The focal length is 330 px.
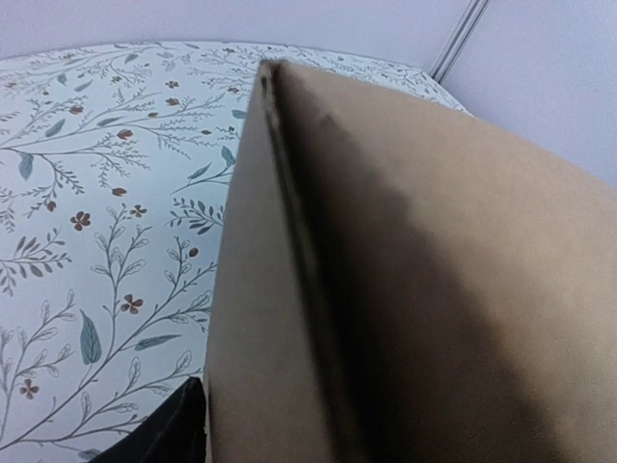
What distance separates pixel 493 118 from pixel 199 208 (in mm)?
697

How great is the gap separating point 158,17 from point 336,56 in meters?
0.325

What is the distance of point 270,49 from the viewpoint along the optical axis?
48.3 cm

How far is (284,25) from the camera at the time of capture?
487 mm

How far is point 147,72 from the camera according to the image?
34.3 cm

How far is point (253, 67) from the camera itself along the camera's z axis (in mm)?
424

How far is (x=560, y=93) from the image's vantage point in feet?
1.625

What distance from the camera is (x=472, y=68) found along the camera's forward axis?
66.1 cm

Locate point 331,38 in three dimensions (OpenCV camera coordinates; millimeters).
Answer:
(47, -353, 547)

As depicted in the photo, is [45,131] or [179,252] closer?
[179,252]

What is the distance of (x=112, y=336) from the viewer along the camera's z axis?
0.166 meters

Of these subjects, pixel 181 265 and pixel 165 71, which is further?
pixel 165 71

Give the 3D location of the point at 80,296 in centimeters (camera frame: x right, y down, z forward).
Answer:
(-14.3, 4.4, 17.2)

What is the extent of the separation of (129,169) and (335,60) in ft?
1.441

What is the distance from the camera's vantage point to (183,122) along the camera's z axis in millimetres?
305

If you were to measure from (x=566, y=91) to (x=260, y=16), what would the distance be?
60.6 centimetres

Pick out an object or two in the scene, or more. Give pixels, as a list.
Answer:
- paper box (434,290)

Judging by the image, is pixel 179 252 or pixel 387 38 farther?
pixel 387 38
